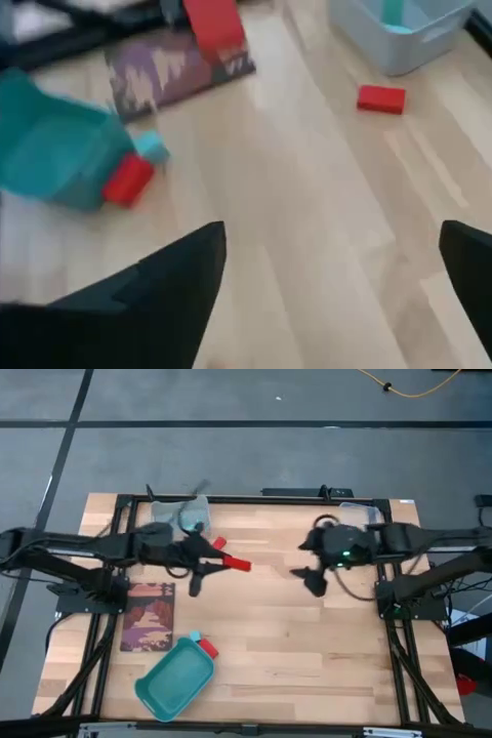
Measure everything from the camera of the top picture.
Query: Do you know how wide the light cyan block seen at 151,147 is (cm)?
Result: 3 centimetres
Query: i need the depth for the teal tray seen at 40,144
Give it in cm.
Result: 47 centimetres
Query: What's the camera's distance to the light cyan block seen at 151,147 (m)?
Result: 0.42 metres
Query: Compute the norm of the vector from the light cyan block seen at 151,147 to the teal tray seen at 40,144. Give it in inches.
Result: 7 inches
